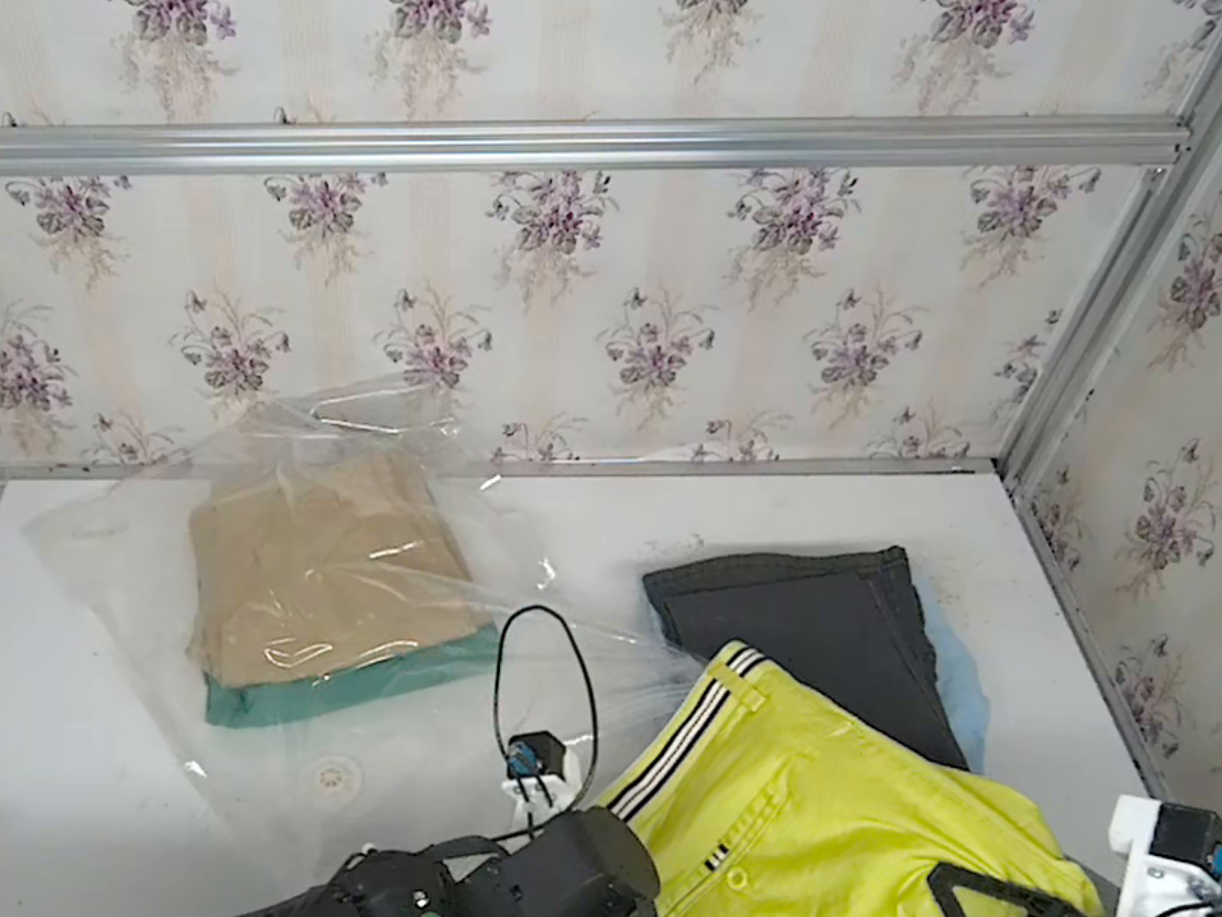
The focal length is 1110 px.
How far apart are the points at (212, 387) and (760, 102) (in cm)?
60.8
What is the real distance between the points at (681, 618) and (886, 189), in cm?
45.4
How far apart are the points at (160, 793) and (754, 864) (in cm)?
51.0
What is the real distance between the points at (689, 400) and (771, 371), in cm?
9.1
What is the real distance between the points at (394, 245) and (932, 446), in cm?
66.3
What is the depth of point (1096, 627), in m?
1.156
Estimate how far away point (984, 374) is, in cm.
120.0
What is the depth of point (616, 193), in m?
1.041
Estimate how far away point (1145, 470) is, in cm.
107.0
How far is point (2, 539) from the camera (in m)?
1.171
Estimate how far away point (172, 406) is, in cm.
119.6
